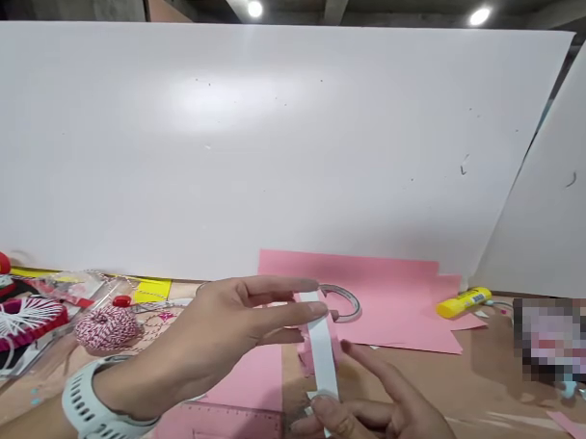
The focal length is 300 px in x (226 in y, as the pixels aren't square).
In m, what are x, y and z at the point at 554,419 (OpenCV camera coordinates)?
(0.286, 0.291, 0.335)

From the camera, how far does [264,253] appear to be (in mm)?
521

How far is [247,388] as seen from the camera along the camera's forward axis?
1.085ft

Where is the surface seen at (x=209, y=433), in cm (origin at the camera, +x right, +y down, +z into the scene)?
(-8.2, 27.8, 27.6)

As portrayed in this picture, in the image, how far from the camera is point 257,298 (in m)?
0.267

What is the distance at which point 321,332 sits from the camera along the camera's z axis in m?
0.226

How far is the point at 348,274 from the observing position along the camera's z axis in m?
0.527

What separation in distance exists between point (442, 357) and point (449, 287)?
168 millimetres

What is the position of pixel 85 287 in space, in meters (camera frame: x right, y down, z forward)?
(-0.347, 0.151, 0.472)

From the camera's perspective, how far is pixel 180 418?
28.8cm

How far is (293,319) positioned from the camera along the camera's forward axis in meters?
0.215

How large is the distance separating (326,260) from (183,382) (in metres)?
0.380

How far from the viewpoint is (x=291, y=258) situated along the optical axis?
52.6cm

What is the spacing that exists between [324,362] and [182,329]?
0.111 m

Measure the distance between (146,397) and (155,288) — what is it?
0.361 m

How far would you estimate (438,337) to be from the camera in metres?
0.449
